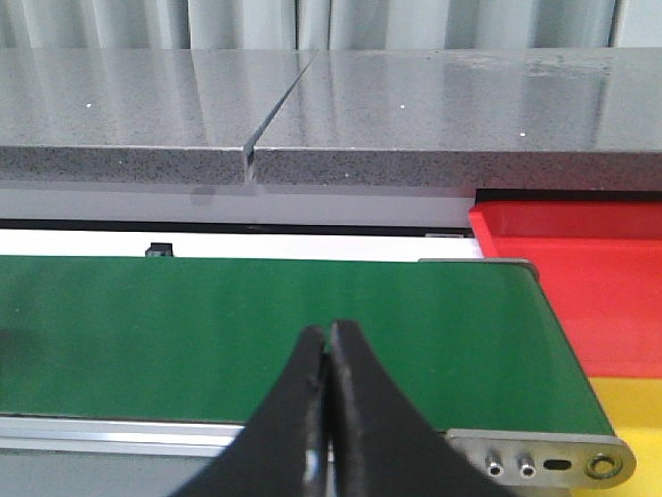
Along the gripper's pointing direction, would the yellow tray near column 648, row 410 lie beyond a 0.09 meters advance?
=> yes
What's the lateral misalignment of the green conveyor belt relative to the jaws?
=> 0.101 meters left
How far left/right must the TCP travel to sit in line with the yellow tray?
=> 0.190 meters right
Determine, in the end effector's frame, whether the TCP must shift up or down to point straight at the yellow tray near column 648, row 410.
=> down
